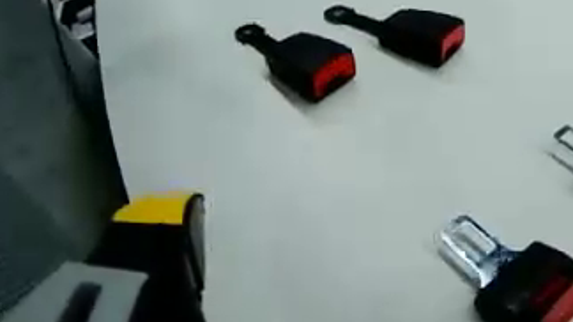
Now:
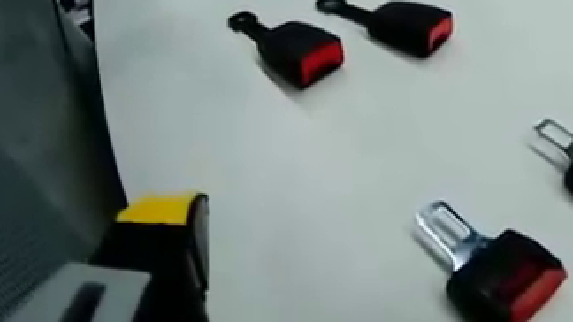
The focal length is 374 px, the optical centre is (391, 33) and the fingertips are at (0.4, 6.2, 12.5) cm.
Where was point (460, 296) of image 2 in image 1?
[488, 311]
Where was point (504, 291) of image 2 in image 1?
[534, 305]
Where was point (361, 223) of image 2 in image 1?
[380, 239]
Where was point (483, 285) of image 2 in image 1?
[511, 300]
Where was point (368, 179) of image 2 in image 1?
[386, 194]
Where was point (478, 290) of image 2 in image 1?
[505, 304]
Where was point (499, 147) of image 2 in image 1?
[517, 156]
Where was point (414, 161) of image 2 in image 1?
[432, 174]
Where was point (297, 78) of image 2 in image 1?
[309, 92]
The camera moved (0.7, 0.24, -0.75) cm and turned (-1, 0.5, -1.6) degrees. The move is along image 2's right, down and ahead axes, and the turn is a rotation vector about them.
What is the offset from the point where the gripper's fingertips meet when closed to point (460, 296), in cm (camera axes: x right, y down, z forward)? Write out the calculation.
Match in image 1: (488, 311)
Lens distortion: too large to triangulate
Depth ≈ 14.5 cm
Right of the camera ≈ 3.3 cm
Down from the camera ≈ 12.6 cm
From the fingertips = (right, down, depth) − fingertips = (3.3, 12.6, 14.5) − (0.4, 6.2, 12.5) = (2.9, 6.4, 2.0) cm
Between the fingers? no
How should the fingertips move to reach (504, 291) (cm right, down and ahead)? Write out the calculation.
Match in image 1: (534, 305)
Lens distortion: too large to triangulate
Depth ≈ 13.6 cm
Right of the camera ≈ 5.2 cm
Down from the camera ≈ 11.8 cm
From the fingertips = (right, down, depth) − fingertips = (5.2, 11.8, 13.6) − (0.4, 6.2, 12.5) = (4.8, 5.6, 1.1) cm
Between the fingers? no
